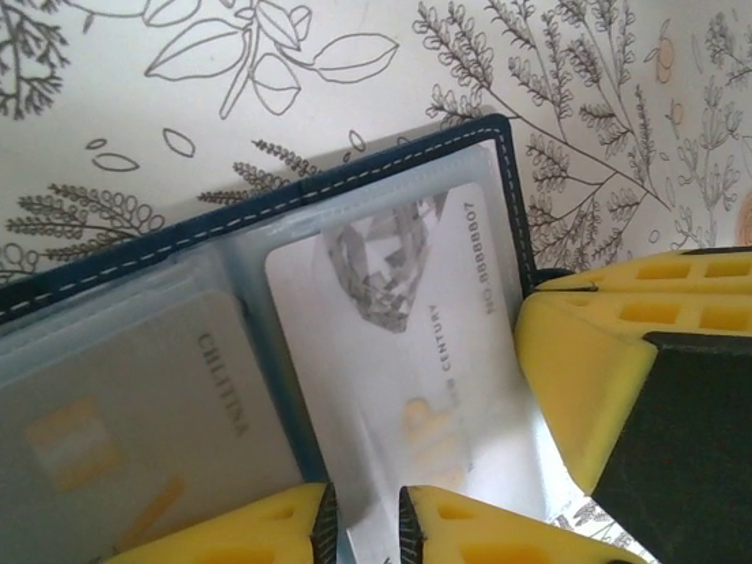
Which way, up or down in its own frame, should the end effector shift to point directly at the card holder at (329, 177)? up
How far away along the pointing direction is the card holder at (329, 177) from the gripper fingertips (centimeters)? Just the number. 3.0
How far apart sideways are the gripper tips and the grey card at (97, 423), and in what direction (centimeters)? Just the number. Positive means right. -3.8
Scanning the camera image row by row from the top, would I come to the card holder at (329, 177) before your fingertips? yes
